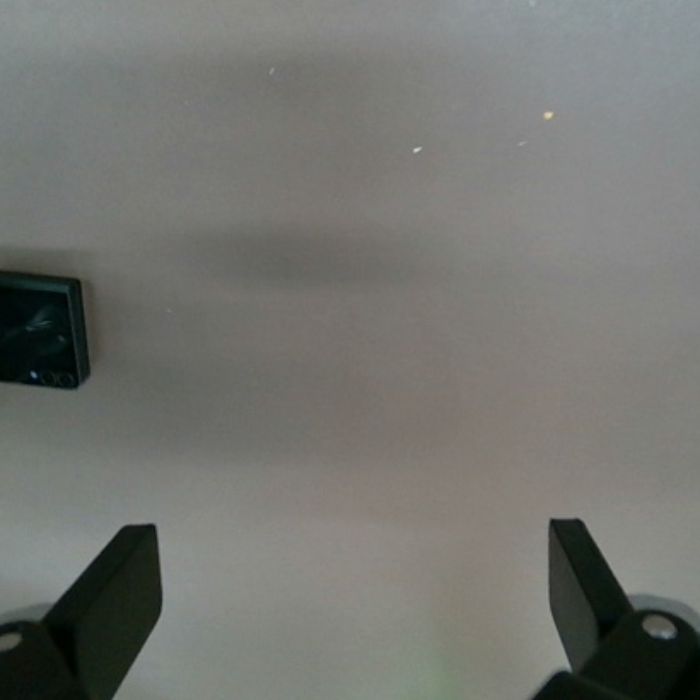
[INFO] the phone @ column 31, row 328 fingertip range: 39 centimeters
